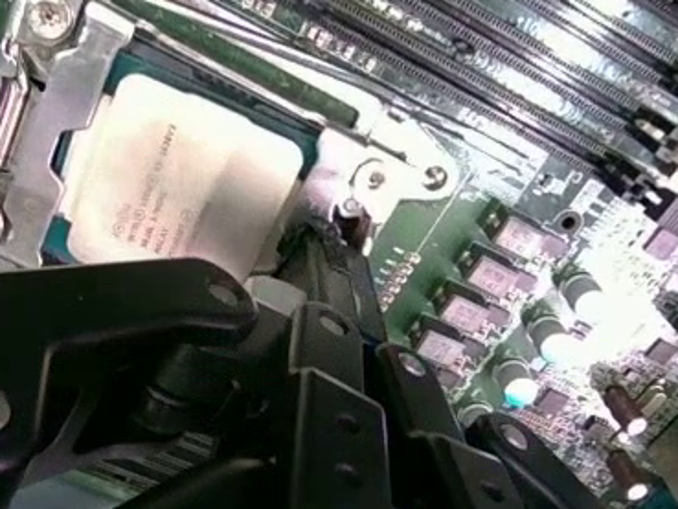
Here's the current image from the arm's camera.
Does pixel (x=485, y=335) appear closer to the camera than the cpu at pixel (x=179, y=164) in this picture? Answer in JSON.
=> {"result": false}
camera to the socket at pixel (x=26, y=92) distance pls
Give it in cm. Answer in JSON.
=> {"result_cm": 14.0}
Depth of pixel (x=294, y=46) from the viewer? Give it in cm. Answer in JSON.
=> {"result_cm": 14.5}
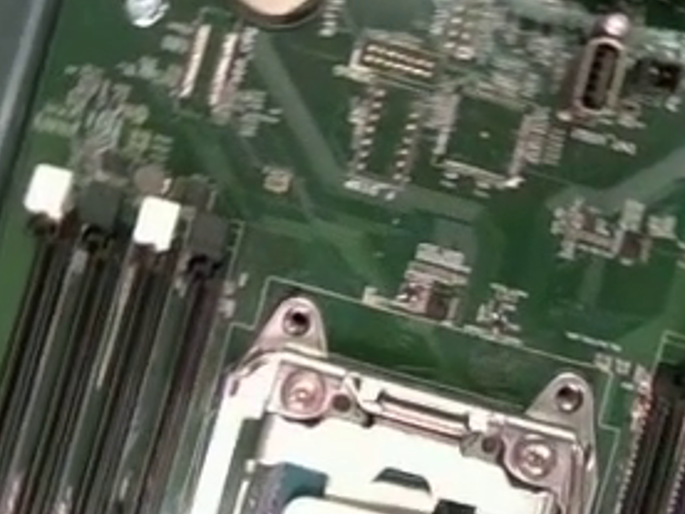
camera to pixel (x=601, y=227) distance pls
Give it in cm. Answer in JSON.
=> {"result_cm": 19.9}
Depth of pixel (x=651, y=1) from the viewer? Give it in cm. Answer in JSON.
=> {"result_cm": 19.7}
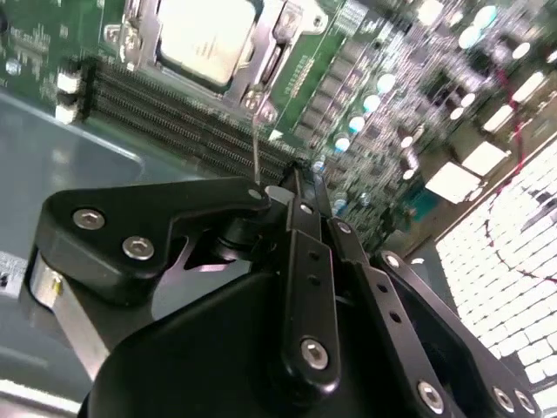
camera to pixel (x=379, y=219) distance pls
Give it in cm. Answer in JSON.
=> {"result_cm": 24.4}
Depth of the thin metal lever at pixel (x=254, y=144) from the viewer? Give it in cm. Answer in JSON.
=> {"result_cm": 21.7}
